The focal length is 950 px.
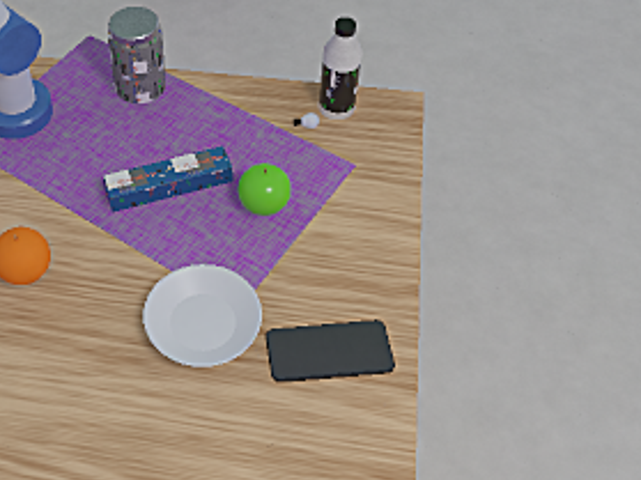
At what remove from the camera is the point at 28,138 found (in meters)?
1.418

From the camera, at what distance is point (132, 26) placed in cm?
137.9

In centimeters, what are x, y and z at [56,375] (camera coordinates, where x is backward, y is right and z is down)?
(-118.9, -33.3, 17.2)

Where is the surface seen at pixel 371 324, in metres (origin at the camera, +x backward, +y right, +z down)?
(-1.261, 0.061, 0.107)

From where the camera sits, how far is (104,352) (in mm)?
1214

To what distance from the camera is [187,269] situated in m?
1.269

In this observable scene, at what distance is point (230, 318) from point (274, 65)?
156.0 centimetres

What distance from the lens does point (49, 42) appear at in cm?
269.9

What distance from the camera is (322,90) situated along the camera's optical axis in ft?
4.762

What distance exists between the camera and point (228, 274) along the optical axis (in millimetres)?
1272

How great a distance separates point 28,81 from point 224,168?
328 mm

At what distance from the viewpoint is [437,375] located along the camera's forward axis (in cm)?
215.2

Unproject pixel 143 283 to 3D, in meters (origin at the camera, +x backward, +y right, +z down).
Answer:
(-1.280, -0.239, 0.060)

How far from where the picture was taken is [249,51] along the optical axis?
8.934 feet
